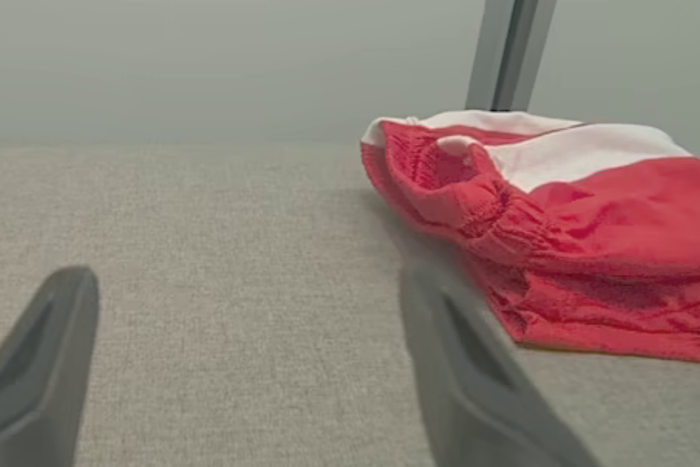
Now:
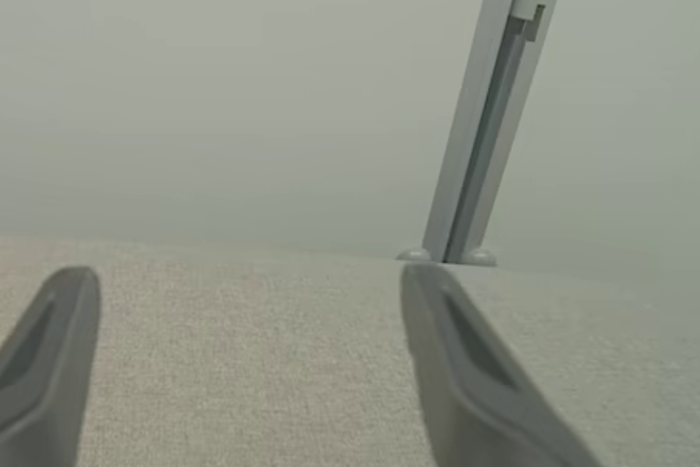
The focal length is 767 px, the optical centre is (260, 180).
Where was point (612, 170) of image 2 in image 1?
[659, 40]
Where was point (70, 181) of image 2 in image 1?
[90, 94]
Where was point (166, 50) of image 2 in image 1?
out of view
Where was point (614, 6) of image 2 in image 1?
out of view
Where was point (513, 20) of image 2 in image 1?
out of view
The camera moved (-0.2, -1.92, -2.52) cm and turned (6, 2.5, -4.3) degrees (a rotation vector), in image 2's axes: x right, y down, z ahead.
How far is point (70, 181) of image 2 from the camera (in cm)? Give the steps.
Same point in image 1: (90, 94)
Lens distortion: small
Corrected for the turn = (90, 94) rotated by (-6, -2.5, 4.3) degrees = (60, 160)
Parallax in y = 160 - 181 = -21 px
Pixels from centre = 160 - 180 = -20 px
Depth = (focal length × move down - pixels from centre × move ahead) / parallax = (767 × (-1.92) - (-20) × (-2.52)) / (-21) = (-1472.64 - 50.4) / (-21) = -1523.04 / (-21) = 72.5 cm
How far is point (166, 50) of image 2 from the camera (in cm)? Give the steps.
Same point in image 1: out of view, so can't triangulate
Depth by eye ≈ 69.0 cm
